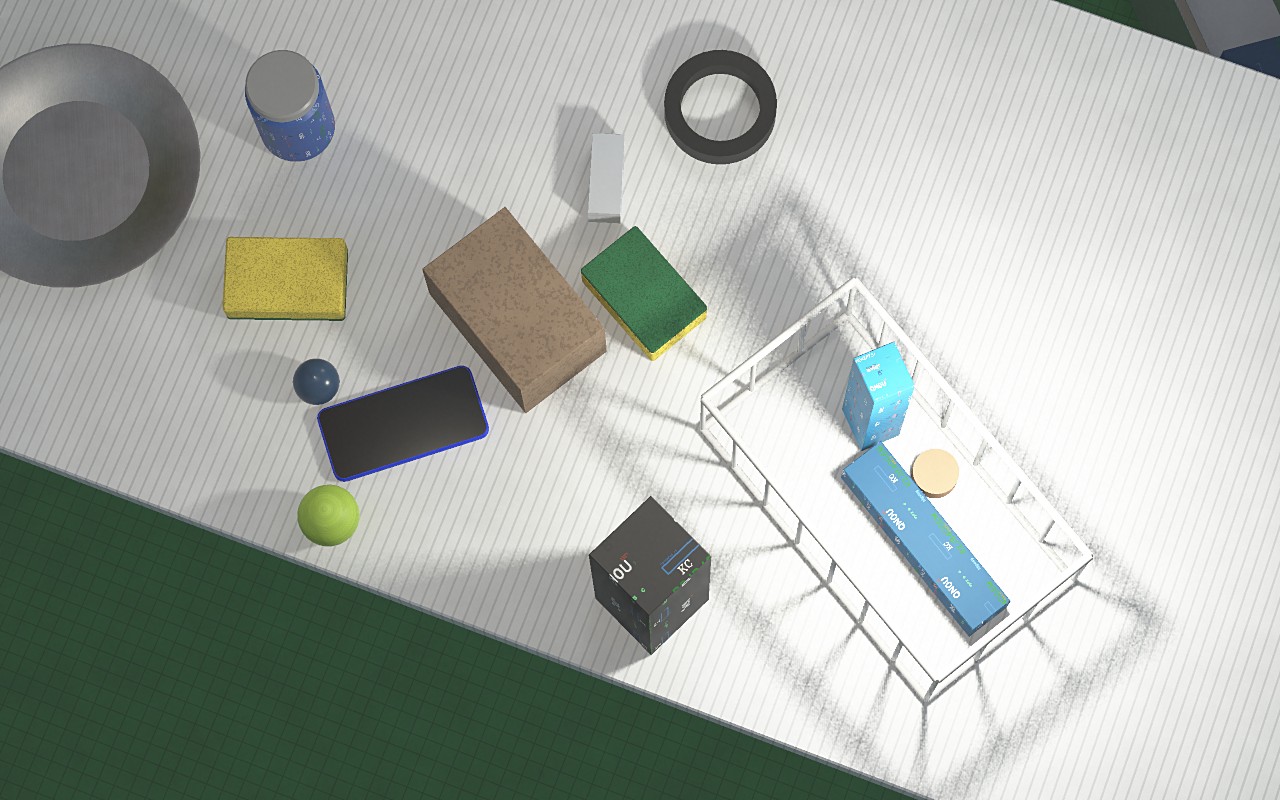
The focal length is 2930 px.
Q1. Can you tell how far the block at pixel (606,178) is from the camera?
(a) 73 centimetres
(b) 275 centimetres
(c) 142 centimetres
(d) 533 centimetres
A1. b

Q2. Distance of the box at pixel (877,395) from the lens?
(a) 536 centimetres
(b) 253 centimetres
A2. b

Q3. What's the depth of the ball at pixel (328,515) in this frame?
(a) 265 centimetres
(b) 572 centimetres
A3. a

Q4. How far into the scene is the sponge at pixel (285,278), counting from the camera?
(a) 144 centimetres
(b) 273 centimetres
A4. b

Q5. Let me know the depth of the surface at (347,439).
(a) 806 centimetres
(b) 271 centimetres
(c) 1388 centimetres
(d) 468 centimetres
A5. b

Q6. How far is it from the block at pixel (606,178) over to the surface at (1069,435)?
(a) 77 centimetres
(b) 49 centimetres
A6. b

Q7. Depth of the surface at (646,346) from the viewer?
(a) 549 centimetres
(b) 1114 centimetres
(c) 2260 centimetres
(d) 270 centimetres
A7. d

